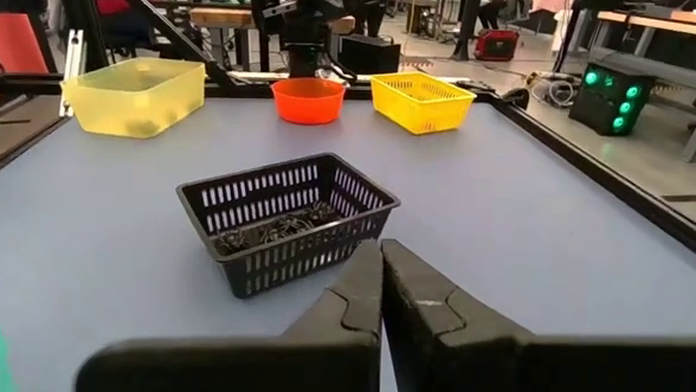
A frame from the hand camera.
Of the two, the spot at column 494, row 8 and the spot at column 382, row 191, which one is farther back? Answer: spot at column 494, row 8
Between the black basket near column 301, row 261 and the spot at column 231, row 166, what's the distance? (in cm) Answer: 22.3
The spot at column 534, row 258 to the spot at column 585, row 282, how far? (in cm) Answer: 4.3
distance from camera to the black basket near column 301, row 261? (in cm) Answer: 29.4
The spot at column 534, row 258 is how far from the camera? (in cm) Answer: 35.6
